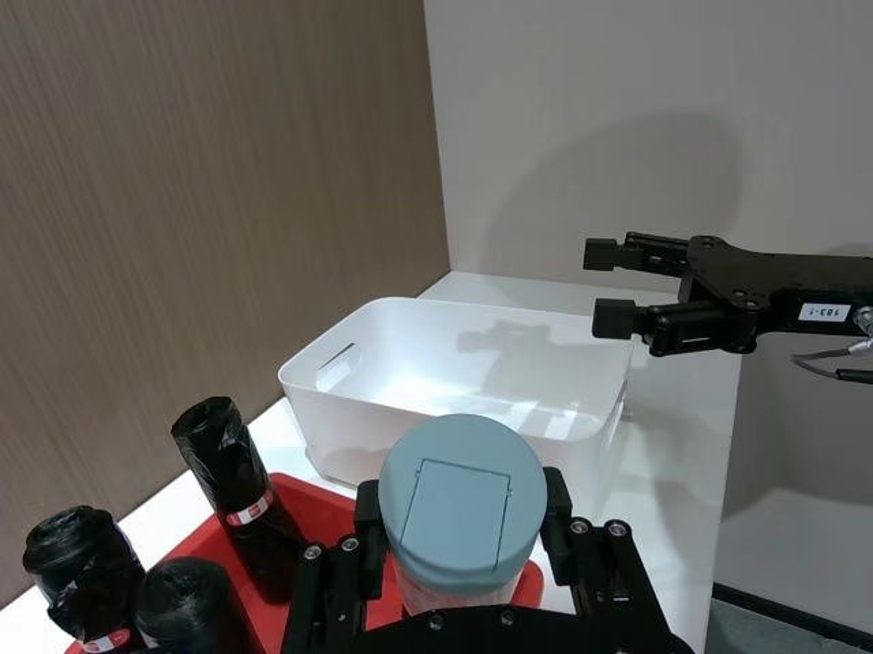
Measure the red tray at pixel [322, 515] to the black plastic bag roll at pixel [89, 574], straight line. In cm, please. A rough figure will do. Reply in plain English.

Measured point to point, the red tray at pixel [322, 515] and the black plastic bag roll at pixel [89, 574] are 17 cm apart.

